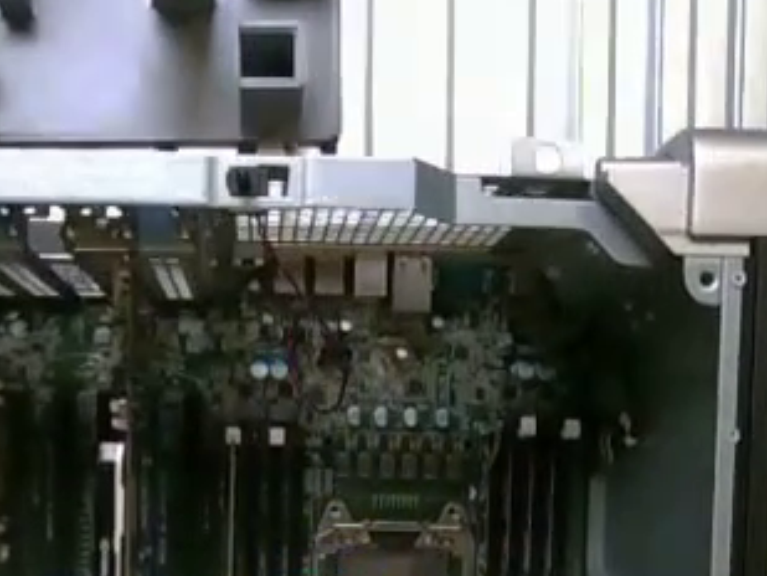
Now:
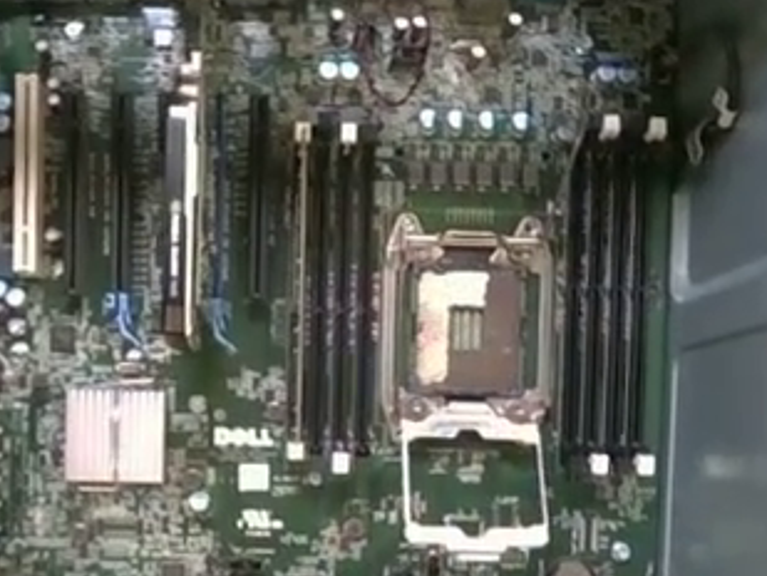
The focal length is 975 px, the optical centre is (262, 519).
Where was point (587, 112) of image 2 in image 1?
[507, 405]
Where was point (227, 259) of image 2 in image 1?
[164, 543]
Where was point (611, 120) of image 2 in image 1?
[528, 421]
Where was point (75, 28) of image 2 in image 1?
[19, 326]
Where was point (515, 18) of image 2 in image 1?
[437, 321]
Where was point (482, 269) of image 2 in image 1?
[408, 553]
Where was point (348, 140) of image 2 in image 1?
[276, 443]
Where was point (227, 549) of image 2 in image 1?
out of view
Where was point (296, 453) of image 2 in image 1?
out of view
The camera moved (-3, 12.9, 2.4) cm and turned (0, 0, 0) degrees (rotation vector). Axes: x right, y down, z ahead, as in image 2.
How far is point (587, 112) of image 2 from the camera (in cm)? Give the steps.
In image 1: (507, 405)
Lens distortion: small
With the camera's turn undone = (507, 405) rotated by (0, 0, 0) degrees = (507, 405)
Shift in y = 405 - 112 = 293 px
Pixels from centre = 405 - 519 = -114 px
Depth = (focal length · move down - pixels from centre · move ahead) / shift = (975 · 12.9 - (-114) · 2.4) / 293 = (12577.5 - (-273.6)) / 293 = 12851.1 / 293 = 43.9 cm
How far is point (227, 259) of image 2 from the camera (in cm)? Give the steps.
In image 1: (164, 543)
Lens distortion: small
With the camera's turn undone = (164, 543) rotated by (0, 0, 0) degrees = (164, 543)
Shift in y = 543 - 259 = 284 px
Pixels from centre = 543 - 519 = 24 px
Depth = (focal length · move down - pixels from centre · move ahead) / shift = (975 · 12.9 - 24 · 2.4) / 284 = (12577.5 - 57.6) / 284 = 12519.9 / 284 = 44.1 cm
